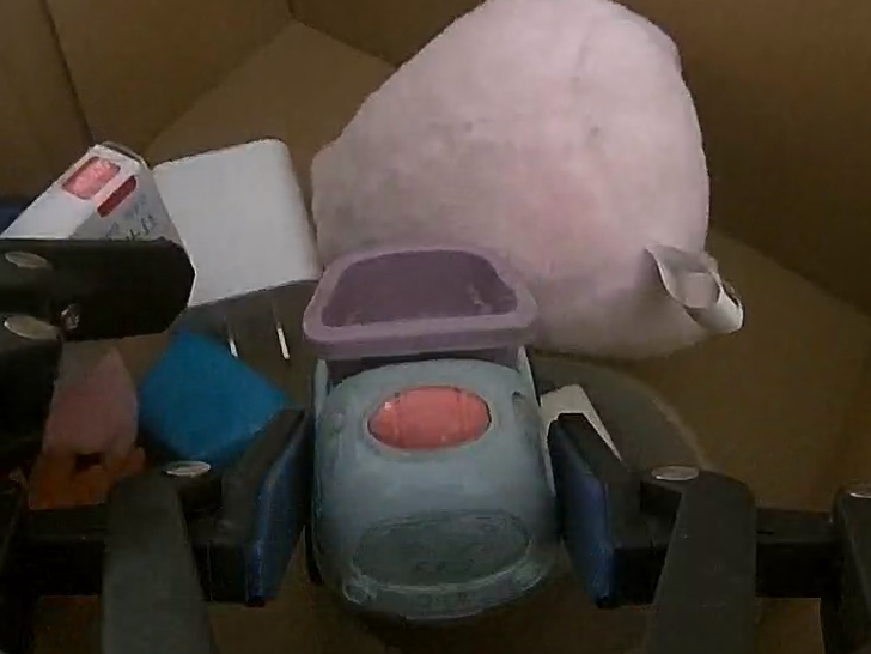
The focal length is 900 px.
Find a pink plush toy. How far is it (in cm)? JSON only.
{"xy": [540, 135], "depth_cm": 16.5}
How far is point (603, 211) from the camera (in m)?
0.162
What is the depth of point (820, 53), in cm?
19.7
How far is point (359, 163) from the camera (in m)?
0.194
